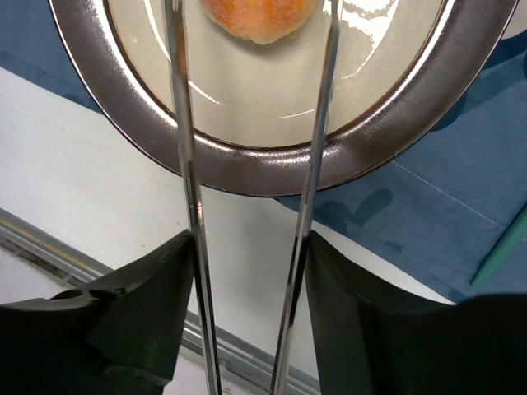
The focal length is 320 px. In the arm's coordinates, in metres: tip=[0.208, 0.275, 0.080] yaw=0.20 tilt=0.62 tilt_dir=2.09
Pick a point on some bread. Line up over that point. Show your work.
Bread: pixel (260, 20)
Spot straight below the gripper: (276, 198)
Offset right in the picture ≈ -0.001 m
Offset up in the picture ≈ 0.095 m
Picture right, in the arm's axes = (cos(yaw), sin(yaw)) = (cos(0.20), sin(0.20)) = (0.980, 0.199)
Picture up, in the arm's axes = (-sin(yaw), cos(yaw)) = (-0.199, 0.980)
Move = offset right * picture right + offset up * picture up = -0.001 * (0.980, 0.199) + 0.095 * (-0.199, 0.980) = (-0.020, 0.093) m
New position = tip + move = (0.208, 0.275) + (-0.020, 0.093) = (0.188, 0.368) m
Distance to move = sqrt((-0.020)^2 + 0.093^2) = 0.095 m
Lined up already (within 0.02 m)? 0.095 >= 0.02, so no
